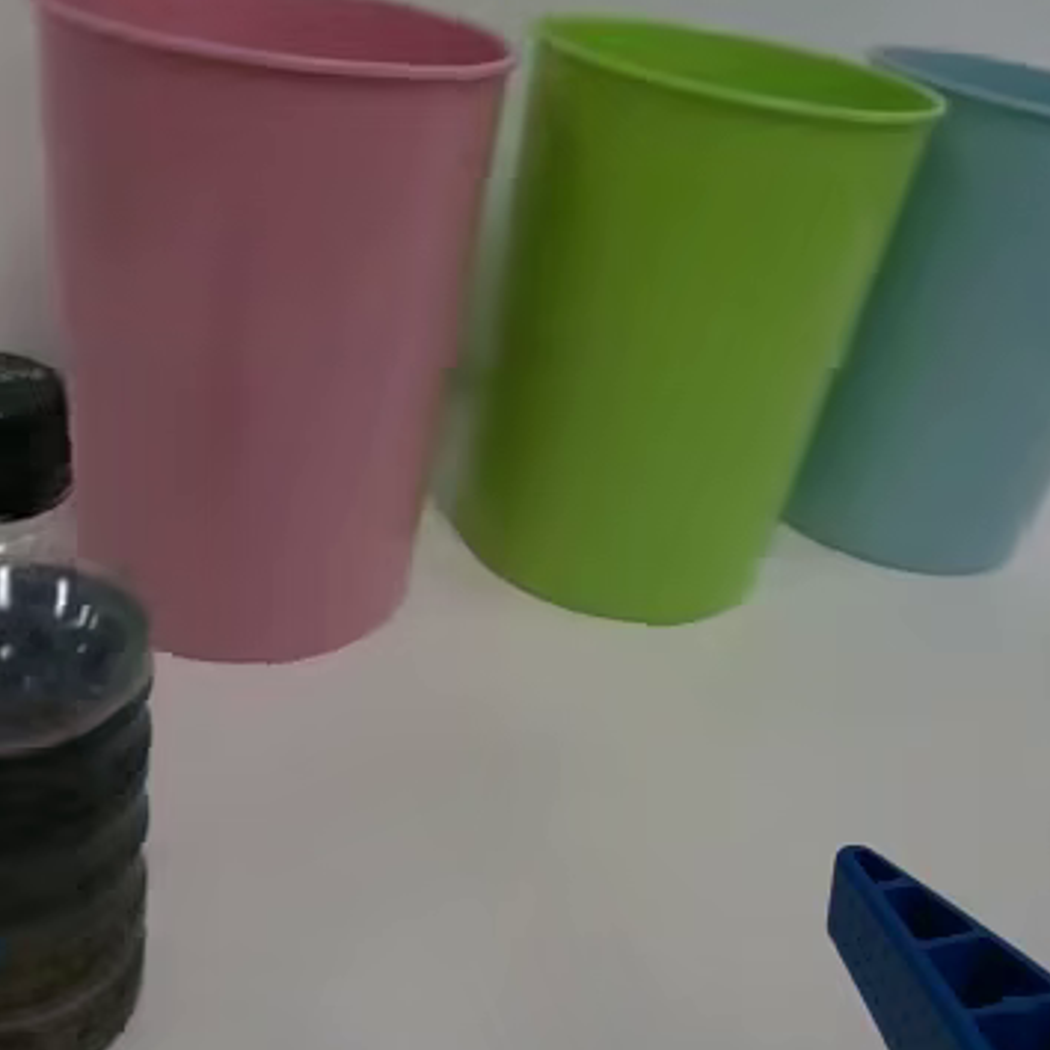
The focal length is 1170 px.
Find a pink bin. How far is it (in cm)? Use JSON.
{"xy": [262, 256], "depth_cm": 35.7}
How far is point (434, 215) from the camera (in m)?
0.373
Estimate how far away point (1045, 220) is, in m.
0.480
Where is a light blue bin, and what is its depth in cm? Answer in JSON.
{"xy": [1001, 298], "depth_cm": 50.1}
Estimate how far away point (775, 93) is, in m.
0.519
